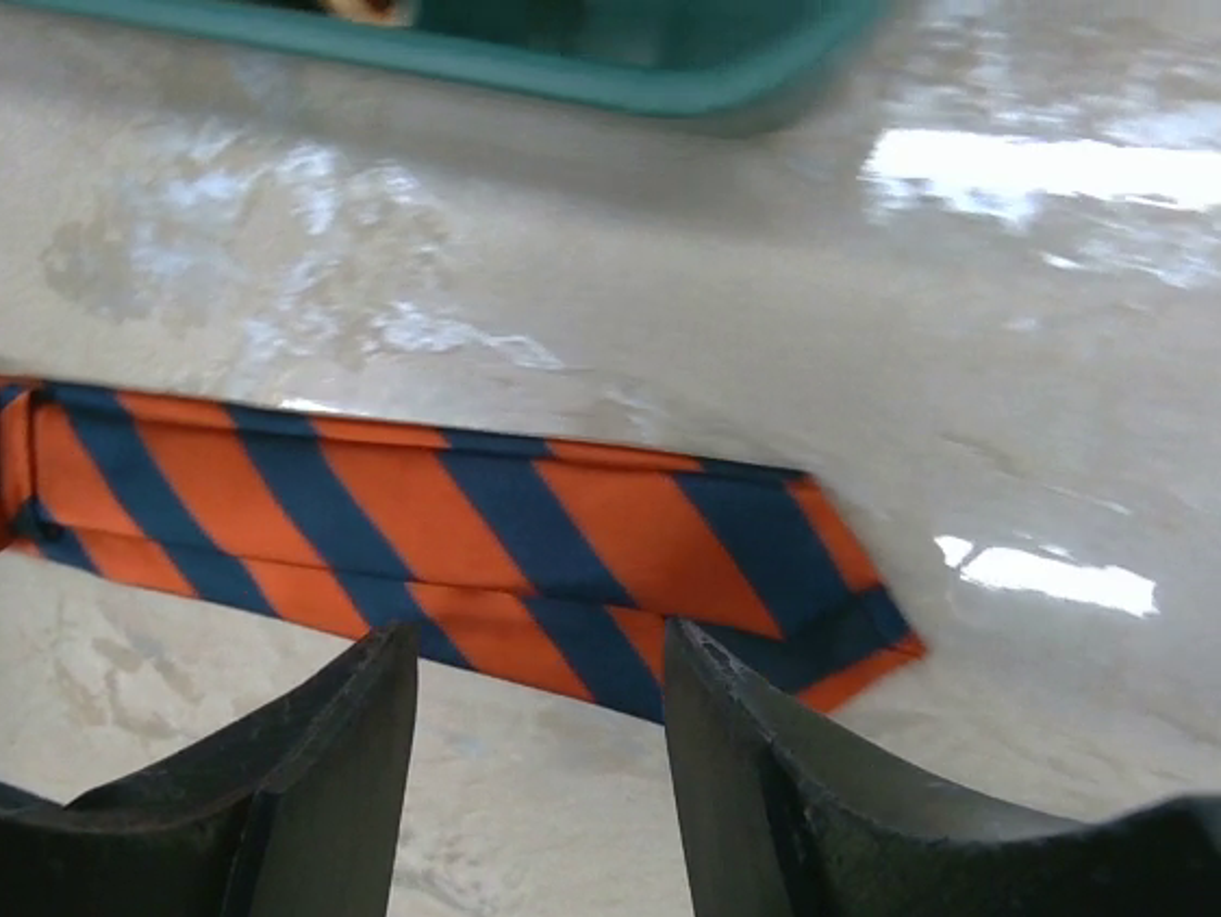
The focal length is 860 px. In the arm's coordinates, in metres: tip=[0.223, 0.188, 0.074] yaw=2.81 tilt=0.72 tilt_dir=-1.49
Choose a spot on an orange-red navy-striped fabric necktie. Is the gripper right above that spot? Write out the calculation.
Orange-red navy-striped fabric necktie: pixel (542, 559)
Where the gripper would land: (613, 565)
Error right in the picture ≈ -0.018 m
Error up in the picture ≈ -0.001 m
Picture right, in the arm's axes = (cos(yaw), sin(yaw)) = (cos(2.81), sin(2.81)) = (-0.946, 0.326)
Picture up, in the arm's axes = (-sin(yaw), cos(yaw)) = (-0.326, -0.946)
Move = error right * picture right + error up * picture up = -0.018 * (-0.946, 0.326) + (-0.001) * (-0.326, -0.946) = (0.017, -0.005) m
New position = tip + move = (0.223, 0.188) + (0.017, -0.005) = (0.240, 0.183) m
Distance to move = sqrt(0.017^2 + (-0.005)^2) = 0.018 m
Lined up (within 0.02 m)? 0.018 < 0.02, so yes
